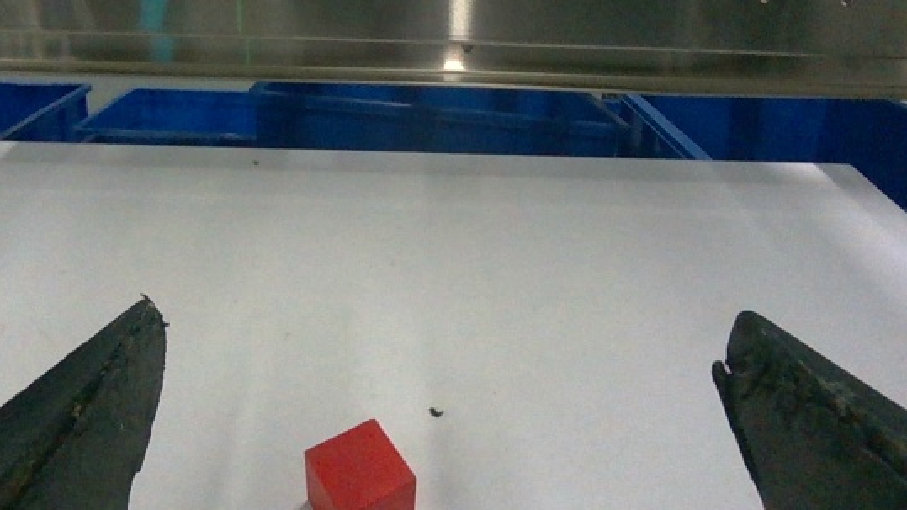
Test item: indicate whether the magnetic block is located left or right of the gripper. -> left
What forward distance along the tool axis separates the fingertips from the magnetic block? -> 94 mm
